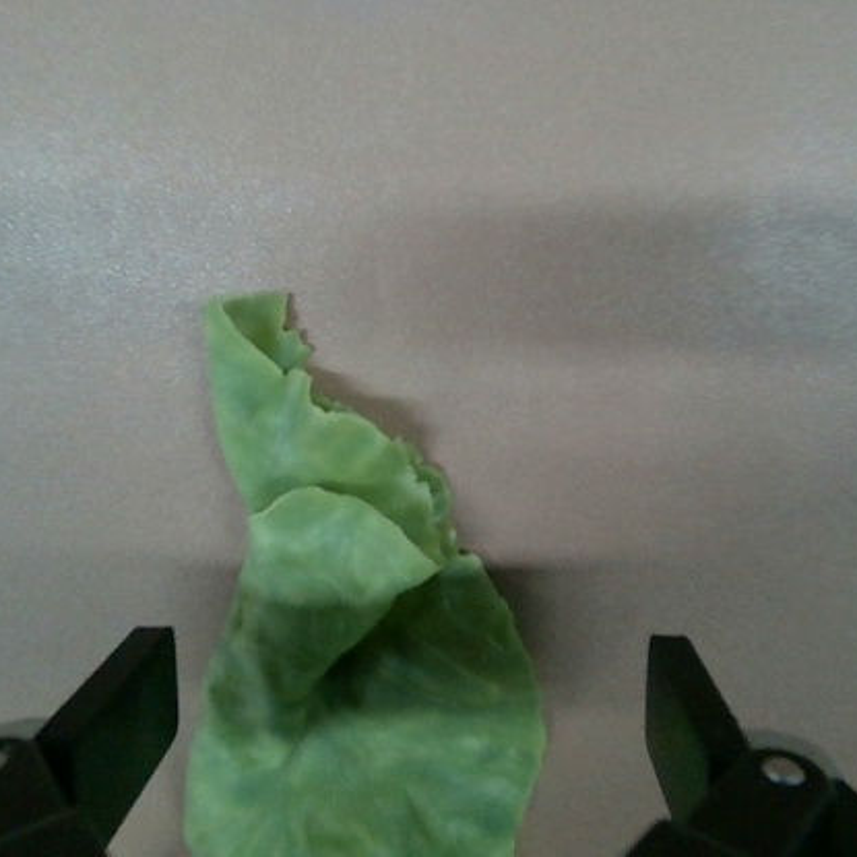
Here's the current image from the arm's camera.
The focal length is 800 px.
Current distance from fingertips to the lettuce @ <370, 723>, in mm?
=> Close to 15 mm.
